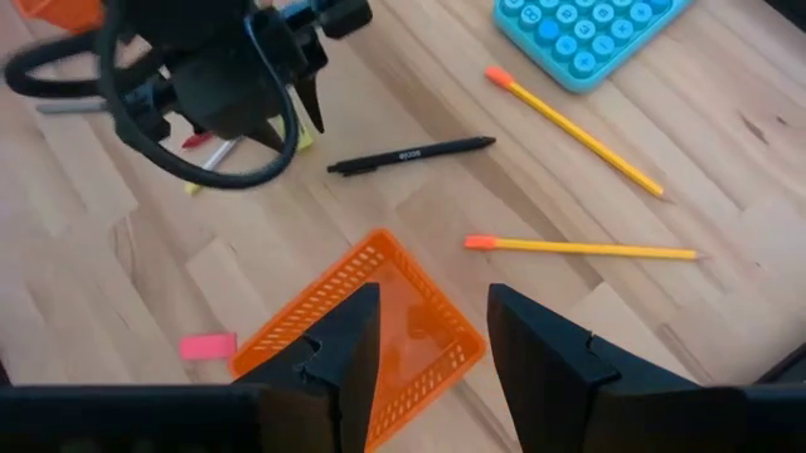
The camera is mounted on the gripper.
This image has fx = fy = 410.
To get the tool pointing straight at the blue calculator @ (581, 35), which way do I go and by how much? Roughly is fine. right: 13 cm and up: 9 cm
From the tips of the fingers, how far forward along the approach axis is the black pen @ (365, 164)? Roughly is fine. 25 cm
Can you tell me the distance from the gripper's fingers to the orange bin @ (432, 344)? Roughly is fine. 23 cm
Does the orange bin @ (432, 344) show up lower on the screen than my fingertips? yes
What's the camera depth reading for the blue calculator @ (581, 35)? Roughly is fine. 32 cm
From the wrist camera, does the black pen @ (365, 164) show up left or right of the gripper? left
